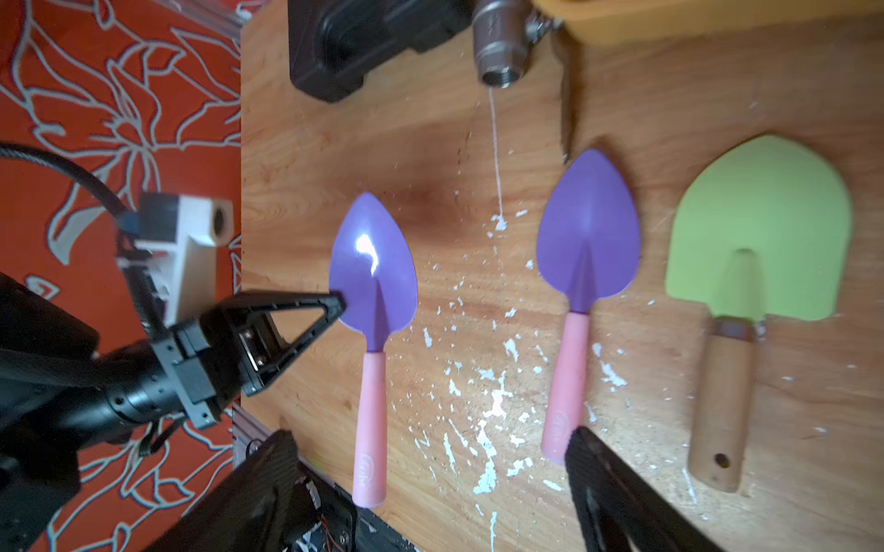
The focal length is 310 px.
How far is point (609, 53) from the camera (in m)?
0.229
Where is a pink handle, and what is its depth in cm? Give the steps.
Location: (563, 420)
Edge pixels: (551, 385), (585, 391)
Span in the image = √((585 - 551)² + (391 - 385)²) = 35 px
Real span ≈ 2.4 cm
Depth = focal length × real span / span in the image = 310 × 2.4 / 35 = 21.3 cm
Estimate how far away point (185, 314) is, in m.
0.210
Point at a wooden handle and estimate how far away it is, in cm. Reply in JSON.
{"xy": [719, 430], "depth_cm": 17.4}
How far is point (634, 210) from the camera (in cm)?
21.4
